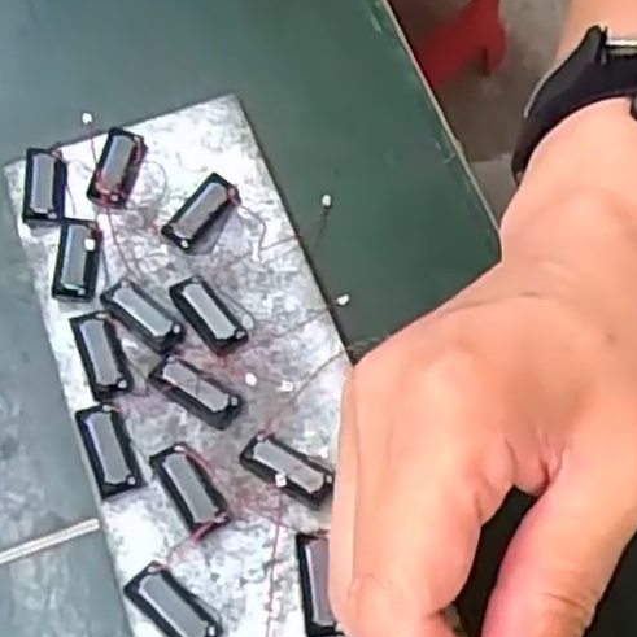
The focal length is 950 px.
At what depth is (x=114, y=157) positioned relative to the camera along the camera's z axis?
1.028 feet

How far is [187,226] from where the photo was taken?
0.305 metres

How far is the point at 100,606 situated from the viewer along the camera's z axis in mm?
270

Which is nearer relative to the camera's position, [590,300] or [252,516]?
[590,300]

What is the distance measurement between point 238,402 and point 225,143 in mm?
93

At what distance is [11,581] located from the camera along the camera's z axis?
0.274 meters

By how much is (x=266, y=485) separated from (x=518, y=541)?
0.094 metres

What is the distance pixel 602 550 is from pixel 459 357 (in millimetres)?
51

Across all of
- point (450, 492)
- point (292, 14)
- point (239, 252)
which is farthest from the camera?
point (292, 14)

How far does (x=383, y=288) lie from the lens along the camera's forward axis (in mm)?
305

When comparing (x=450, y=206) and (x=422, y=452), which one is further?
(x=450, y=206)

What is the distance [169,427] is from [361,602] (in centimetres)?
11.6

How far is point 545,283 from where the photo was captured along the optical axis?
21.6cm

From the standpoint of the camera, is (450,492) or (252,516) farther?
(252,516)

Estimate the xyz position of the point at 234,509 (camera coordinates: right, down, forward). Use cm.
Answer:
(-2.3, 5.3, 27.5)

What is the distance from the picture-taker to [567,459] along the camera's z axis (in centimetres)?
20.3

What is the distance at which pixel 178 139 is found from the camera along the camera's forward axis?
324 mm

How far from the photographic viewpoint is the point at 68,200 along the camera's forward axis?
1.028 feet

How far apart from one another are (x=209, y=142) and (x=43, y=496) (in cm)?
12.5

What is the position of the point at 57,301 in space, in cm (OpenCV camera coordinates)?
(-7.9, -0.6, 29.9)

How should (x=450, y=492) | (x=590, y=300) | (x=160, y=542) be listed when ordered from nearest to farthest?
(x=450, y=492) → (x=590, y=300) → (x=160, y=542)

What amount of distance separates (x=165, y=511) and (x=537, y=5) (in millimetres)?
1123

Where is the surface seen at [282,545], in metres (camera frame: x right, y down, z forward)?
(-0.010, 0.063, 0.269)
